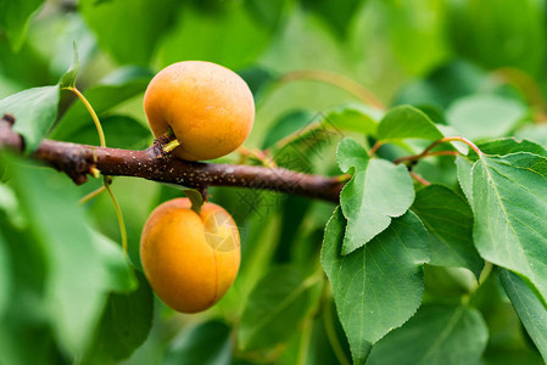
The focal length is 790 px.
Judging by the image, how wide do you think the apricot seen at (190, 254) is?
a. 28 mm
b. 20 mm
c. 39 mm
c. 39 mm
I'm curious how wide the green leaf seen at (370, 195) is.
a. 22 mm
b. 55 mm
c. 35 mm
c. 35 mm
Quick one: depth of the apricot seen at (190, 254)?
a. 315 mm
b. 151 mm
a. 315 mm
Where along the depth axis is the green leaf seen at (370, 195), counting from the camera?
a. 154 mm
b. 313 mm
b. 313 mm
